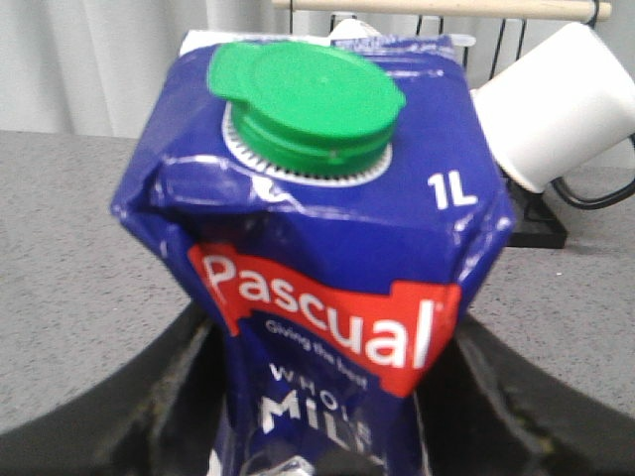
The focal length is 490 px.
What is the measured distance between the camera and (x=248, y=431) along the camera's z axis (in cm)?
10.8

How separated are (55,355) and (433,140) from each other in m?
0.286

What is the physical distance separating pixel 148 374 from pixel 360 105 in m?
0.055

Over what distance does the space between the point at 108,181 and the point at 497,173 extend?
45.0 centimetres

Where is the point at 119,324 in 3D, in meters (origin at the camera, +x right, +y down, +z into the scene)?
(-0.126, 0.069, 0.310)

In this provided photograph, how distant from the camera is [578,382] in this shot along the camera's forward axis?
0.288m

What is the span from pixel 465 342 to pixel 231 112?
0.185 ft

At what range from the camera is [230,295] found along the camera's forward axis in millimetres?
85

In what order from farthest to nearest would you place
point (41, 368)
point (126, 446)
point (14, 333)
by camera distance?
point (14, 333)
point (41, 368)
point (126, 446)

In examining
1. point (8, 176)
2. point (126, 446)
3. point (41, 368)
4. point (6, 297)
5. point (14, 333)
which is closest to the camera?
point (126, 446)

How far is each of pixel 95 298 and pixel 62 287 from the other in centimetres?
2.9

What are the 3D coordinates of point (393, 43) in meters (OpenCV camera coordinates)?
(0.015, -0.035, 0.100)

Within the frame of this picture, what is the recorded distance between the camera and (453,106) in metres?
0.087

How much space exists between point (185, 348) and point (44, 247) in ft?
1.124

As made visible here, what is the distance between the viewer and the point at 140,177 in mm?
74

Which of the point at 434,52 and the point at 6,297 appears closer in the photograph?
the point at 434,52

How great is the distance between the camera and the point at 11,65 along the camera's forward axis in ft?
1.688

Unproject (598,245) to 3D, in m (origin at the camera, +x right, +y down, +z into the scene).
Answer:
(0.234, 0.025, 0.410)

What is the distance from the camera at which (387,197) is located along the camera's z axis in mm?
73

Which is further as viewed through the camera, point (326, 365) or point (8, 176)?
point (8, 176)

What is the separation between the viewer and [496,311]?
13.22 inches

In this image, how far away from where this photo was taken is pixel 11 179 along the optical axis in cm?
46.0

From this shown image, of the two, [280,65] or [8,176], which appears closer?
[280,65]
